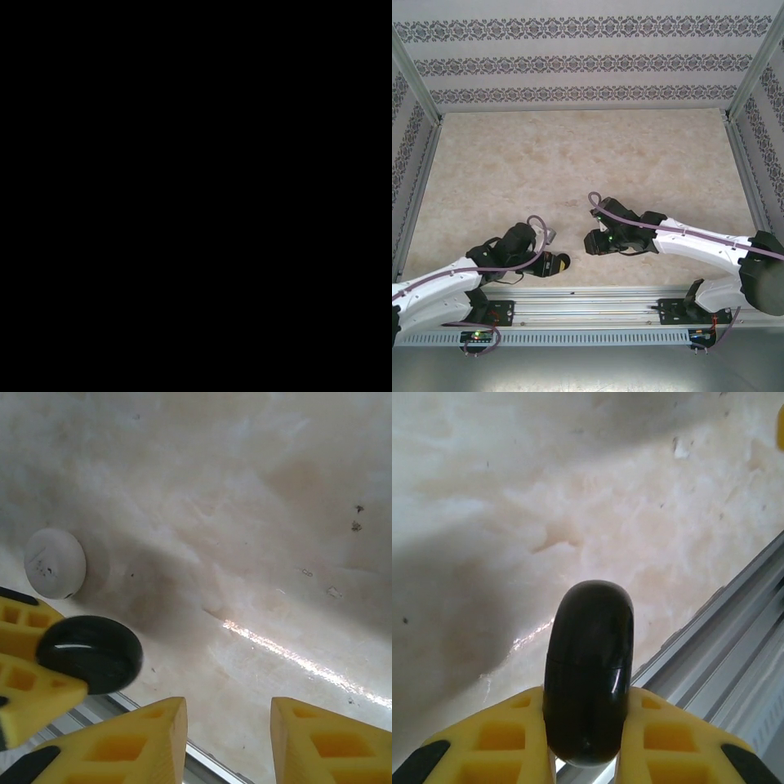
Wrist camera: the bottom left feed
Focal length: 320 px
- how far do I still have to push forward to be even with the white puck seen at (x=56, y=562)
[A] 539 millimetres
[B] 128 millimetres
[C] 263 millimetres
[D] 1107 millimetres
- [B]
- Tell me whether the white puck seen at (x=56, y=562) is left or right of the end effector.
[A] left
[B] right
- [A]
